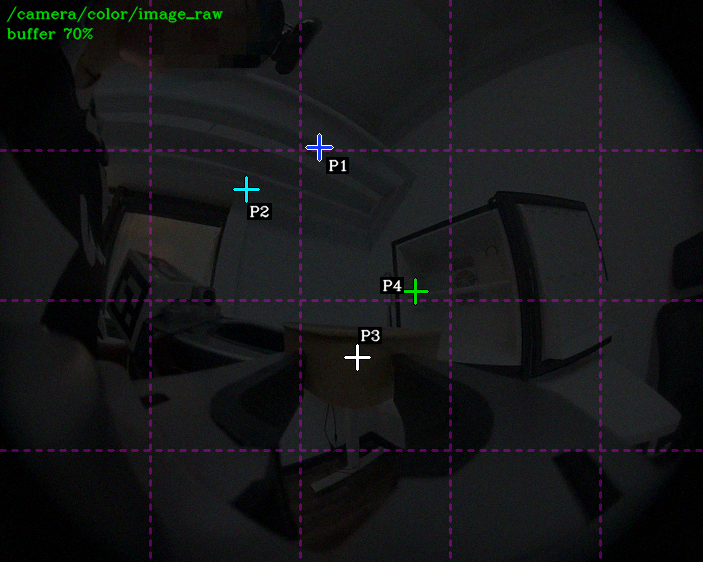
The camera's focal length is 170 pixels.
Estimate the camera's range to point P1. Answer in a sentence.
Its depth is about 0.823 m.

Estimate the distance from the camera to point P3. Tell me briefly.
Close to 0.087 m.

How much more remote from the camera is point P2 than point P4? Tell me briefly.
Close to 0.144 m.

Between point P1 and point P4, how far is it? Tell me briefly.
~0.955 m

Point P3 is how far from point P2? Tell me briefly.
~1.115 m

